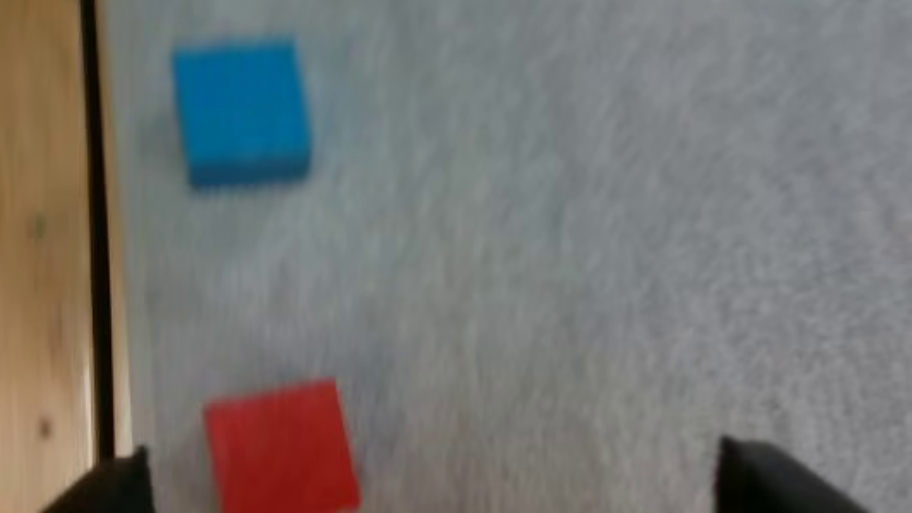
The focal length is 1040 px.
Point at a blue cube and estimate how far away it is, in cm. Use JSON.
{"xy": [240, 108], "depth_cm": 32.6}
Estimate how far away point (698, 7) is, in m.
0.40
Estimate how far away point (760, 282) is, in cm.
37.3
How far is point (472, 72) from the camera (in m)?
0.38
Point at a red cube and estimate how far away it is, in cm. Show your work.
Location: (280, 455)
Edges: (215, 472), (351, 444)
Span in pixels = √((351 - 215)² + (472 - 444)²) = 139 px
Real span ≈ 4.0 cm
Distance = focal length · real span / span in pixels = 1040 · 4.0 / 139 = 29.9 cm
